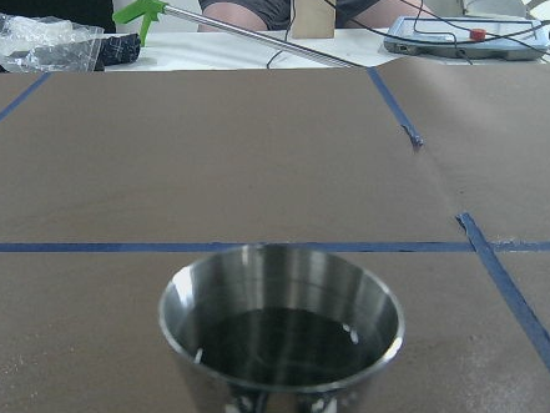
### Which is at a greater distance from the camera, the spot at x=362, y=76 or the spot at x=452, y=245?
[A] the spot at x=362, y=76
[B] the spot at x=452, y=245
[A]

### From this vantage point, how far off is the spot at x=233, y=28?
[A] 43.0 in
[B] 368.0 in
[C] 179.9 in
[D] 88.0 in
[A]

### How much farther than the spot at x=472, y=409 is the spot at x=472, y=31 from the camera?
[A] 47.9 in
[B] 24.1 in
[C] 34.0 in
[C]

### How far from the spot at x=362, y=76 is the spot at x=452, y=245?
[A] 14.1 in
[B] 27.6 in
[A]

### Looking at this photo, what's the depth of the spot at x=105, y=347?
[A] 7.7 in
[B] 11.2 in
[B]

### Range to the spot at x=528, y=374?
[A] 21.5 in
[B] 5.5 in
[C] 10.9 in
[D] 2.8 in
[C]

